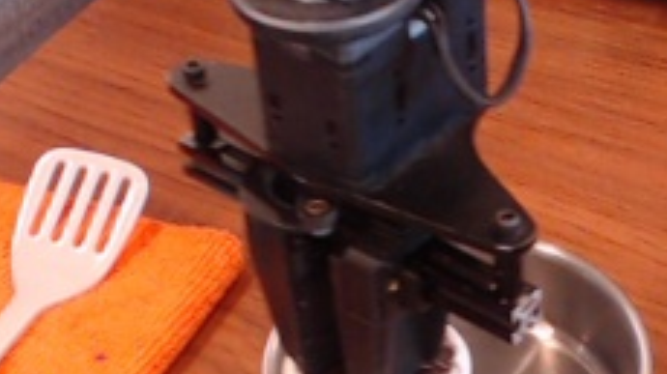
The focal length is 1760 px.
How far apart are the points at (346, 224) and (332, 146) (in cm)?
2.9
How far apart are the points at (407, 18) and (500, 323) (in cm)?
6.8
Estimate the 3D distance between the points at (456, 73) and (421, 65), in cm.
1.4
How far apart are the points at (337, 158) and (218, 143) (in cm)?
5.8
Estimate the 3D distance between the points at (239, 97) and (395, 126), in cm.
4.7
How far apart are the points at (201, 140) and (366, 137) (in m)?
0.068
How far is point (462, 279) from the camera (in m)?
0.385
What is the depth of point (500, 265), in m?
0.375
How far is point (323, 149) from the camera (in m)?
0.376
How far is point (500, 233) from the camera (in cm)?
36.8
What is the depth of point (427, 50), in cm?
37.6
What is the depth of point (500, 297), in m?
0.381
